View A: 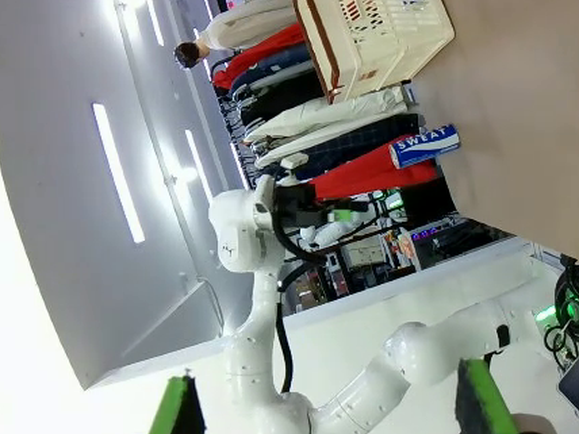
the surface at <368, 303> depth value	2.1 meters
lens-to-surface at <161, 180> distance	4.6 meters
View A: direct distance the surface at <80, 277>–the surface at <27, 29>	1.6 meters
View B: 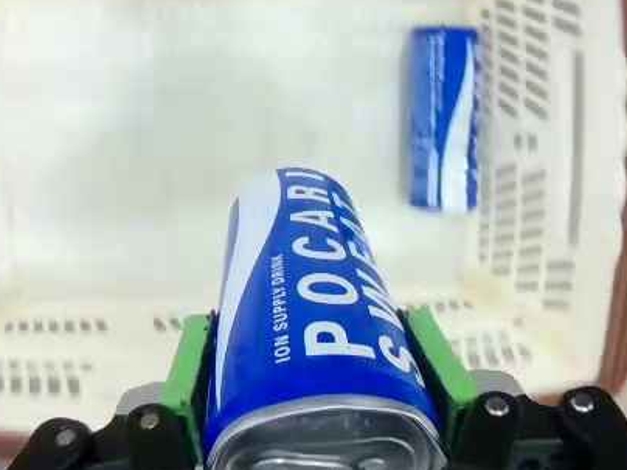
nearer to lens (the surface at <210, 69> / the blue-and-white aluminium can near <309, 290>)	the blue-and-white aluminium can near <309, 290>
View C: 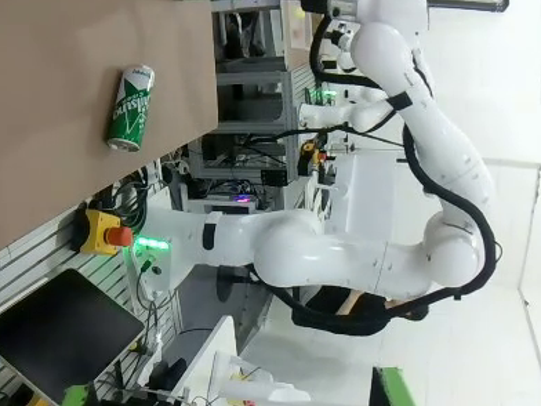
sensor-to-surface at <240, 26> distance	3.5 meters
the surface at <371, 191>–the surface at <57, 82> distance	2.5 meters
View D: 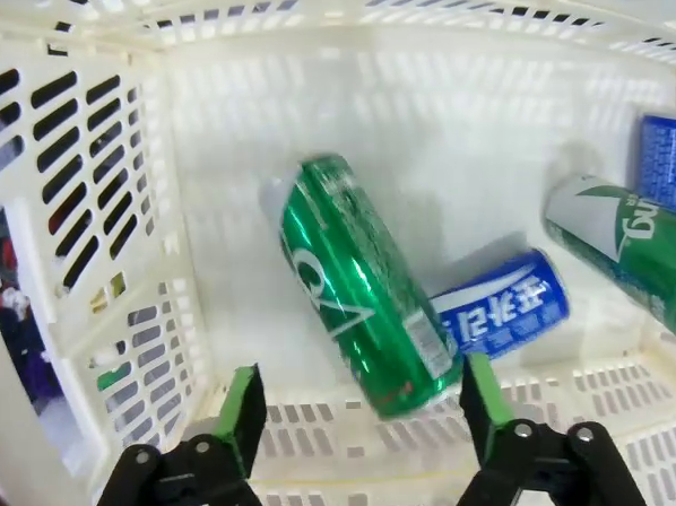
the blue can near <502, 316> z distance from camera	0.2 meters
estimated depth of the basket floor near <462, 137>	0.2 meters
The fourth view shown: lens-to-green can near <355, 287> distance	0.2 meters
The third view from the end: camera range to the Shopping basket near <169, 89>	0.4 meters
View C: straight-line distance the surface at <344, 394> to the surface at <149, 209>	2.9 meters
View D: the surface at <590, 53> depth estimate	0.2 meters
